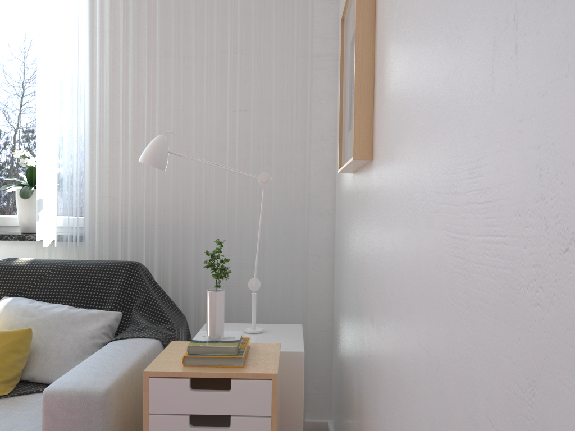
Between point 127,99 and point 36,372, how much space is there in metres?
1.24

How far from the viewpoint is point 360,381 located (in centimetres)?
141

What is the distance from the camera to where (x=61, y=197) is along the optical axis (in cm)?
231

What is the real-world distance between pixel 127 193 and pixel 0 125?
0.94 metres

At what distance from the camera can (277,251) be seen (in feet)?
7.57

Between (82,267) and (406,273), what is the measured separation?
5.26 ft

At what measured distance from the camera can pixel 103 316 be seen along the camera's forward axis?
6.00ft

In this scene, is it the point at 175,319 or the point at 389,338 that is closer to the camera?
the point at 389,338

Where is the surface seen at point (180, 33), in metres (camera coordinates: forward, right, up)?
(2.28, -0.49, 0.87)

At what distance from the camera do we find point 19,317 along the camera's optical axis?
71.9 inches

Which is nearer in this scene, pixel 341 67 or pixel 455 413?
pixel 455 413

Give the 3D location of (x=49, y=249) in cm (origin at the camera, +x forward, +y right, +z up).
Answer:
(233, -111, -12)

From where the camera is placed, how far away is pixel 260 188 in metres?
2.30

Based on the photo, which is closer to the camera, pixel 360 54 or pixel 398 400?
pixel 398 400

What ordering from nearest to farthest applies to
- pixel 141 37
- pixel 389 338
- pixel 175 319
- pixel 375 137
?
pixel 389 338, pixel 375 137, pixel 175 319, pixel 141 37

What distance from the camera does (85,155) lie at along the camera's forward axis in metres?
2.31

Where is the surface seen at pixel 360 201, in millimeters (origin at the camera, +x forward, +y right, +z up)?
(1476, 217, 68)

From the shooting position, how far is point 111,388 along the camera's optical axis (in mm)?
1320

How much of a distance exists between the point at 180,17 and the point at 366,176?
4.66 ft

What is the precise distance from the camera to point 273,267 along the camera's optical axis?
7.65 feet

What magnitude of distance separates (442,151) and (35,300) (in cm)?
181

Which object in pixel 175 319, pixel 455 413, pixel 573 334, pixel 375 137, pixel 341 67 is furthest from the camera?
pixel 175 319

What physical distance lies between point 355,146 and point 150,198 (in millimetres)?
1317
